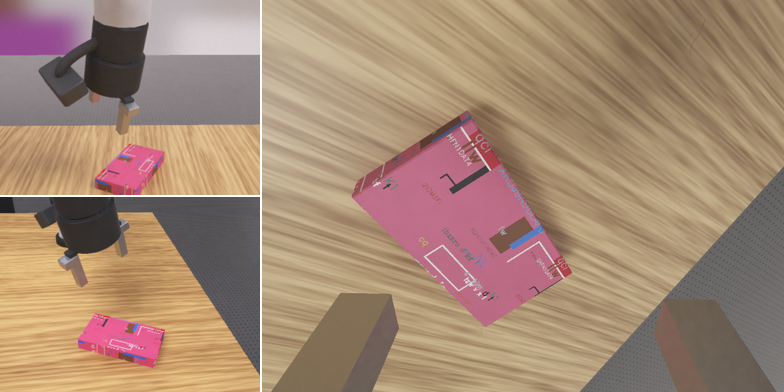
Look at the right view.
Find the depth of the box located at 463,220. I need it in inches.

7.5

How far is the point at 568,16 from me, looking through this camera in inches?

7.0

camera to the point at 710,89 distance pls
I need it in inches.

8.7

Between the point at 509,219 and the point at 569,265, which is further from where the shot was taken?

point at 569,265

